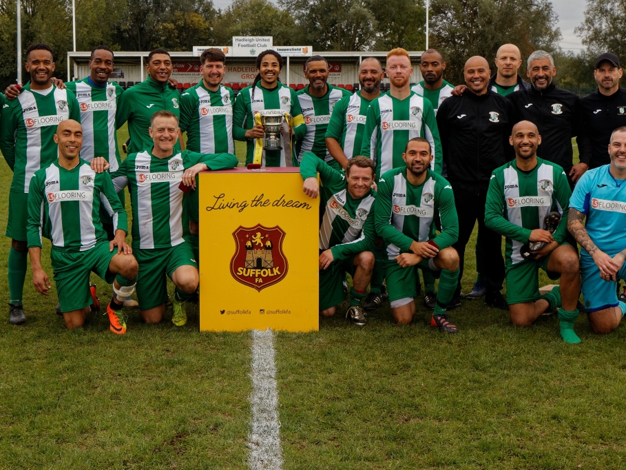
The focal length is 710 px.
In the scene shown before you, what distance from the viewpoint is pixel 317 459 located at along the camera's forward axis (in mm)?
3183

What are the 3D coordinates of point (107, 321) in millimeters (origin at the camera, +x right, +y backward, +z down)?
(-1541, -5390, 650)

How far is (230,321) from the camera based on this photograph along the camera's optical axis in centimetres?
508

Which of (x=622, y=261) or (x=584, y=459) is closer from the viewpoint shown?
(x=584, y=459)

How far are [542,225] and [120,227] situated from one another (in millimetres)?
3091

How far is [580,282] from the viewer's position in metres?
4.95

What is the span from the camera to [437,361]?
14.5 feet

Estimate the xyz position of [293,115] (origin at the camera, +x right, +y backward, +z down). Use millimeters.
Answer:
(-171, -6348, -1067)

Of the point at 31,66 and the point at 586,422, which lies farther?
the point at 31,66

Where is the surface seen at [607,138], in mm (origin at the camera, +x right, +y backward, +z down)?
(2387, -5695, -780)

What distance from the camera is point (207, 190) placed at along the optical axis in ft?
16.5

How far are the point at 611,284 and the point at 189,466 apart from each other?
324 centimetres

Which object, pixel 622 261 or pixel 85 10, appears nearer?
pixel 622 261

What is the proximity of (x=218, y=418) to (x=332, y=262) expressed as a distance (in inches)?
79.2

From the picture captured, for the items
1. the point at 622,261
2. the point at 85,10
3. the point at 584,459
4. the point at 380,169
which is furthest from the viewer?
the point at 85,10

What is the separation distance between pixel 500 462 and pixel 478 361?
128 centimetres

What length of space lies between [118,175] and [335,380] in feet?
8.28

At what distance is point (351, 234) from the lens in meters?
5.49

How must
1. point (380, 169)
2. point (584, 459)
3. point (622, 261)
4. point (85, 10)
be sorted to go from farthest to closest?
point (85, 10) > point (380, 169) > point (622, 261) > point (584, 459)

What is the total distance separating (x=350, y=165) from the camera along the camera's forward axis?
529cm

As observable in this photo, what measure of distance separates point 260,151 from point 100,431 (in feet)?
8.54

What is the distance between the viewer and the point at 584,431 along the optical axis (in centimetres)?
345

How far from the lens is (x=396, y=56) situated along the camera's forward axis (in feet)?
18.3
